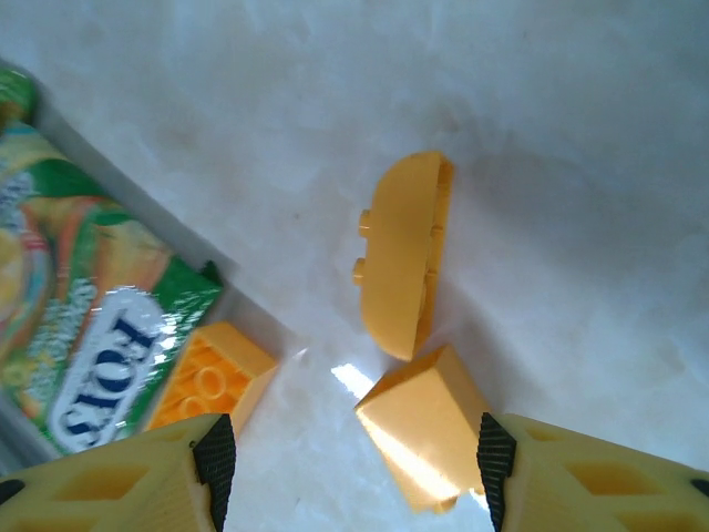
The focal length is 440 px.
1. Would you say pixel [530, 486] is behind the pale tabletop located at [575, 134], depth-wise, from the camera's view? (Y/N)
N
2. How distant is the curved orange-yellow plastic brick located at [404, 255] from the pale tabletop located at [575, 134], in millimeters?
70
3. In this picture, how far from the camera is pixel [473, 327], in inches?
6.2
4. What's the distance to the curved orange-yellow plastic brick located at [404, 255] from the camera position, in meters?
0.131
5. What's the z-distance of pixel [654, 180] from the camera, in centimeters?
13.4
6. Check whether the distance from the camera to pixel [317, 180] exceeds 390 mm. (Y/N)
N
